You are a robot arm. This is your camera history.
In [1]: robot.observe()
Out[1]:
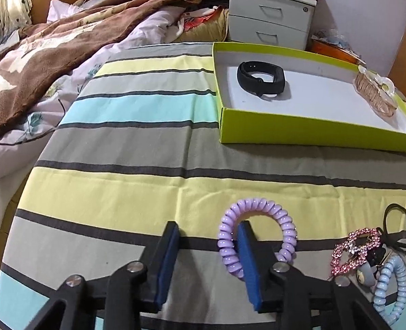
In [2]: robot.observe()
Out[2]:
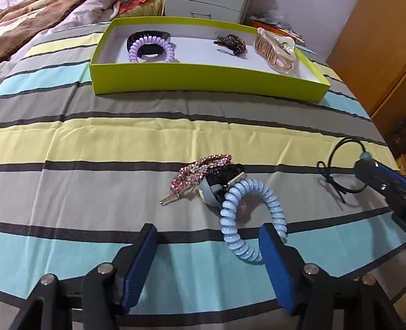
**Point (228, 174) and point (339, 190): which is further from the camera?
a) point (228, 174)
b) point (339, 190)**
b)

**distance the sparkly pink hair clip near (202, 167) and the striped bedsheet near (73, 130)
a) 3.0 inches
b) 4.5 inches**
b)

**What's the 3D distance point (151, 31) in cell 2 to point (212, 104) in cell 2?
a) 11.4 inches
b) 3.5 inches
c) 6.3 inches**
c)

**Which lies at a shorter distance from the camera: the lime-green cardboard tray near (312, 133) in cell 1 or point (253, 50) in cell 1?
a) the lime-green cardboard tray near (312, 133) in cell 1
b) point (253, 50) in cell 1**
a)

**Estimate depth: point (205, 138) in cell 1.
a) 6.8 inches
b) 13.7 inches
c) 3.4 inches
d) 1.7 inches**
a)

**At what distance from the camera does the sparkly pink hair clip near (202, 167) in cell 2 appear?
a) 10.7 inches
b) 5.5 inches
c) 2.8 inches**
b)

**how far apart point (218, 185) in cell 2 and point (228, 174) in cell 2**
0.4 inches

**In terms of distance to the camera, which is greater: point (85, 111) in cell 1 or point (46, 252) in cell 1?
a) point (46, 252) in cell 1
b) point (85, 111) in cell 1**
b)

